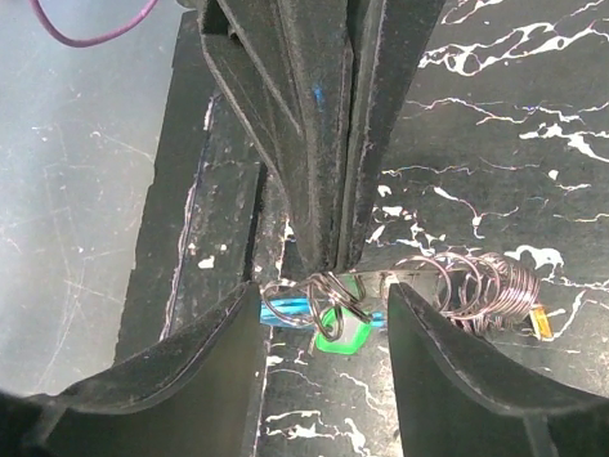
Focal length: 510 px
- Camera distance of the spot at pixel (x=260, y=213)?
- around 435 millimetres
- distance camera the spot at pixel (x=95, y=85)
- around 563 millimetres
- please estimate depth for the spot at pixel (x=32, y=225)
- around 551 millimetres
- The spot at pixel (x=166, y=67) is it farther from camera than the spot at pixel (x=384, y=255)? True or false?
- true
